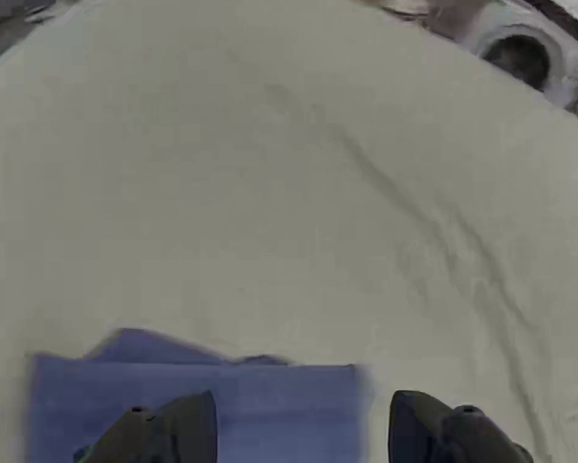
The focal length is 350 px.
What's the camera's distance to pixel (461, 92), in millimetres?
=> 640 mm.
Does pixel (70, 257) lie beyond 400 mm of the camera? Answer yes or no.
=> No.
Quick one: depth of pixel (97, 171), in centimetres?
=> 31.5 cm.
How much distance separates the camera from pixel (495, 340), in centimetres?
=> 32.5 cm.
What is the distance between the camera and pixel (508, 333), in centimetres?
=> 33.4 cm.
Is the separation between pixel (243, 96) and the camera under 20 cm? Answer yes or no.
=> No.
